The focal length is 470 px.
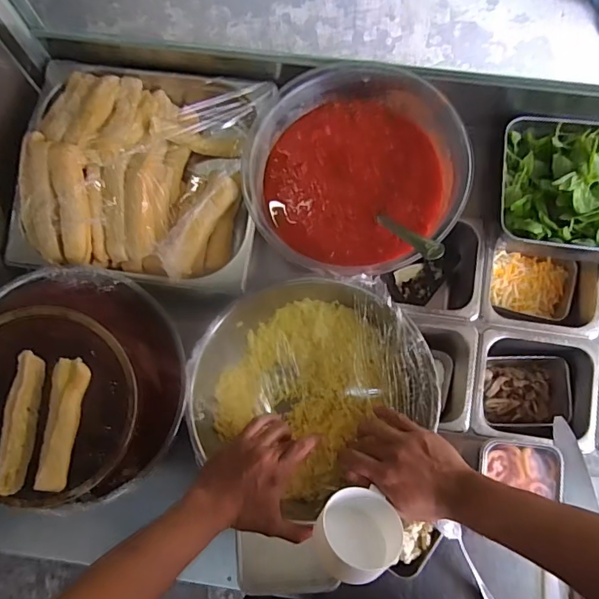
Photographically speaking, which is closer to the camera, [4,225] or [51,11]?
[4,225]

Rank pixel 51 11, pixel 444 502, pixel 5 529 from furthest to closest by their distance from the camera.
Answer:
pixel 51 11
pixel 5 529
pixel 444 502

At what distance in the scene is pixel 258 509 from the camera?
512 mm

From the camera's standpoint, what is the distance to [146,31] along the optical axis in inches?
72.15

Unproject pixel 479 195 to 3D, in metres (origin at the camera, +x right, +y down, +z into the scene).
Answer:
(0.283, -0.155, 0.773)

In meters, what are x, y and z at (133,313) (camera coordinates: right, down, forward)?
(-0.280, 0.030, 0.796)

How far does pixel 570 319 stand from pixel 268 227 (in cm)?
47.9

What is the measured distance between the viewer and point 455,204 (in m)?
0.644

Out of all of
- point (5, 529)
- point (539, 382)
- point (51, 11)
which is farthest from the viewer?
point (51, 11)

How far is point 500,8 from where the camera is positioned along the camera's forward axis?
70.24 inches

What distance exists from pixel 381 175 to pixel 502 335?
0.947ft

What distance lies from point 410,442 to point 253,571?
26.7cm

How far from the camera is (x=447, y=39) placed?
174.9 centimetres

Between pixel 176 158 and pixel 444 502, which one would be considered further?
pixel 176 158

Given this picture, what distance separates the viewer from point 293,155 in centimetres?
70.7

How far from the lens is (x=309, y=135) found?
0.718 m

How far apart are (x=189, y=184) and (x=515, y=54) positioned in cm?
146.0

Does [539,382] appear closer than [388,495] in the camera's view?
No

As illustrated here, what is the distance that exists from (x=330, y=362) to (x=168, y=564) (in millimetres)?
332

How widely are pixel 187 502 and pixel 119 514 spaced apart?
288mm

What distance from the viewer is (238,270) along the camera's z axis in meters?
0.686

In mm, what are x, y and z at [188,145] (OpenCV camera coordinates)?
(-171, -230, 773)

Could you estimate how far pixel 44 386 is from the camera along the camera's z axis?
578 mm
